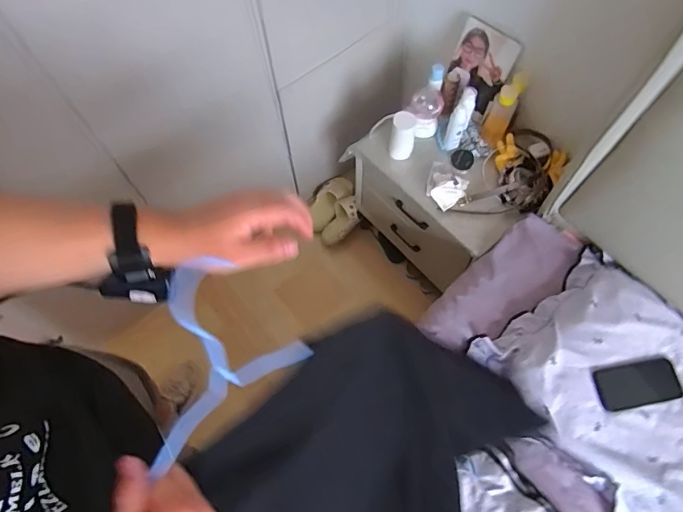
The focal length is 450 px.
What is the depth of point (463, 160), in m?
1.220
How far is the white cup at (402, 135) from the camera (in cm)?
118.5
